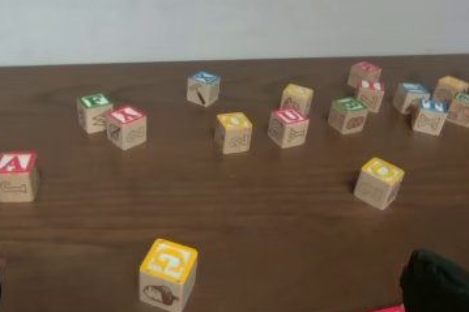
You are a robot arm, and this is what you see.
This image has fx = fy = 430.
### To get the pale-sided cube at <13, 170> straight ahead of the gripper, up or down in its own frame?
down

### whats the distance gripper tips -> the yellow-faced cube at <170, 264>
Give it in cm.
18.4

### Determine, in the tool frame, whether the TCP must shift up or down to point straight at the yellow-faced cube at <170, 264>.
down

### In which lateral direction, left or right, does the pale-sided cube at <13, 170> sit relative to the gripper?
left

